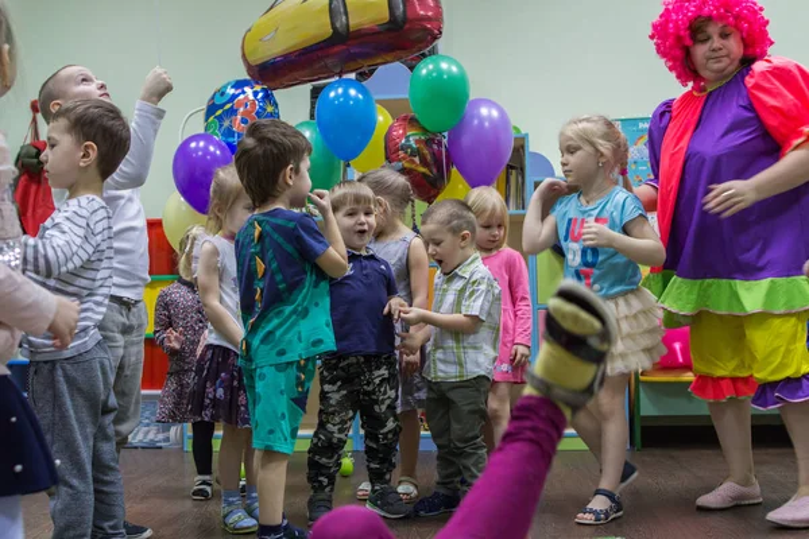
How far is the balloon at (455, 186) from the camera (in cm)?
398.8
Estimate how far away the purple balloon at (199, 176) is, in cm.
340.0
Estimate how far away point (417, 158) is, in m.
3.566
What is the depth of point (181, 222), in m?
4.230
